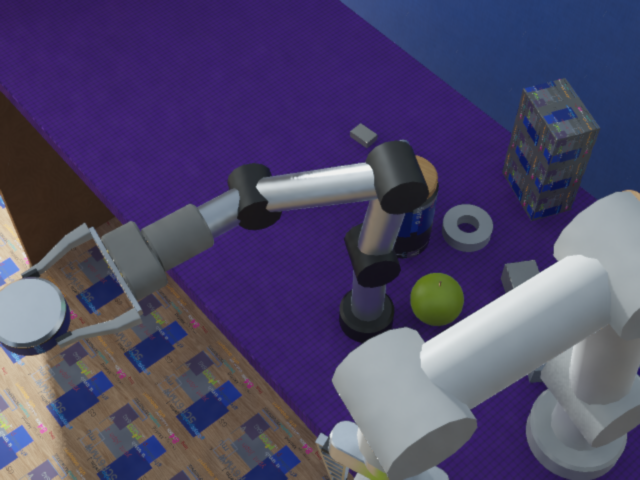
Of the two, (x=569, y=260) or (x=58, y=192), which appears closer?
(x=569, y=260)

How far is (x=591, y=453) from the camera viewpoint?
3.723 feet

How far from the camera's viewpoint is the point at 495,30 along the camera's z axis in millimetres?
1900

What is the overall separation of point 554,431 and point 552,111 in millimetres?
418

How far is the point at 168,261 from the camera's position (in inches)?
43.21

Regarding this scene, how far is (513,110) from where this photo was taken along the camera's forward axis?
6.535 ft

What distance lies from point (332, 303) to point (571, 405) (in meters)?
0.365

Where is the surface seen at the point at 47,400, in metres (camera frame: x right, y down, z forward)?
(-0.588, 0.346, 2.063)

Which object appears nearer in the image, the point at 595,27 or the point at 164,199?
the point at 164,199

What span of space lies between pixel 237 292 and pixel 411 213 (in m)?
0.261

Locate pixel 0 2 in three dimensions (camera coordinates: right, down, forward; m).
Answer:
(-0.550, -0.409, 1.647)

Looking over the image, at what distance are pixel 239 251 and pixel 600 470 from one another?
0.556 metres

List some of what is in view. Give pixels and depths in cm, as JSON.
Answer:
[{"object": "block", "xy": [363, 135], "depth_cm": 145.7}, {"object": "box", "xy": [549, 148], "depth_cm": 126.4}]

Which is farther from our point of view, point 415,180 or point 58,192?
point 58,192

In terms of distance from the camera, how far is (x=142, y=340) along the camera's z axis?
7.061 ft

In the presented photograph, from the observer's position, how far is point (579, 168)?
1310 mm

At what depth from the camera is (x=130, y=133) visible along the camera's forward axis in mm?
1473

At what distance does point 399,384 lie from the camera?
788 millimetres
